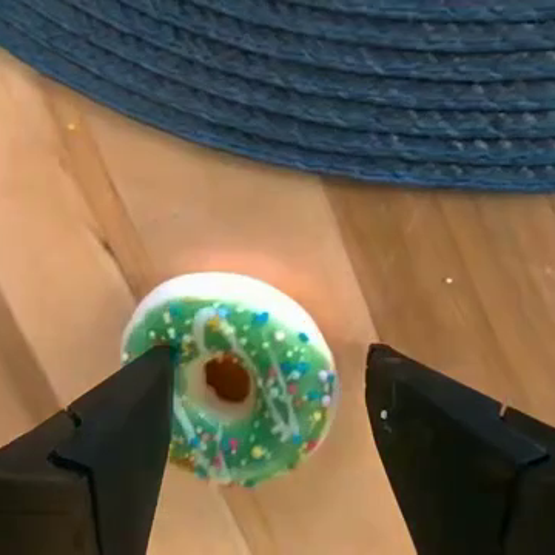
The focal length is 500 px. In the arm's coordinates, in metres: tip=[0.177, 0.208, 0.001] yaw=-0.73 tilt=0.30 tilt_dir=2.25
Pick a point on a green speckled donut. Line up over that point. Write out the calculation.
Green speckled donut: at (233, 376)
Spot straight below the gripper: (277, 364)
Offset right in the image ≈ -0.009 m
Offset up in the image ≈ -0.002 m
Image right, in the arm's axes = (cos(yaw), sin(yaw)) = (cos(-0.73), sin(-0.73)) = (0.745, -0.667)
Image up, in the arm's axes = (-sin(yaw), cos(yaw)) = (0.667, 0.745)
Move = offset right × image right + offset up × image up = -0.009 × (0.745, -0.667) + (-0.002) × (0.667, 0.745) = (-0.008, 0.005) m
Goal = tip + move = (0.177, 0.208) + (-0.008, 0.005) = (0.169, 0.213) m
Length of the move = √((-0.008)² + 0.005²) = 0.009 m
Already lined up (within 0.02 m)? 0.009 < 0.02, so yes
